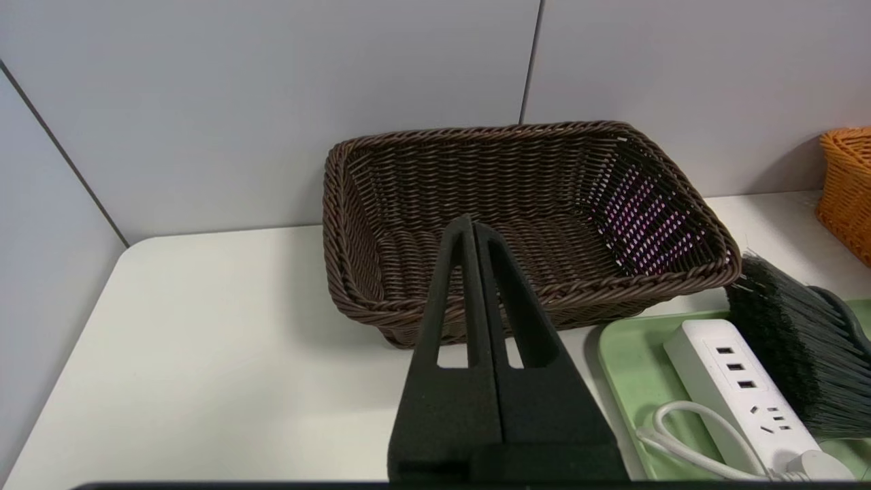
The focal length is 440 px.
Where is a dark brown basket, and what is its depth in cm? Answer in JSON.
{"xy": [531, 205], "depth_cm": 46.1}
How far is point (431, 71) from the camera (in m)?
0.369
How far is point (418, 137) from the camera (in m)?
0.398
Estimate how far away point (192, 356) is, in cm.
36.1
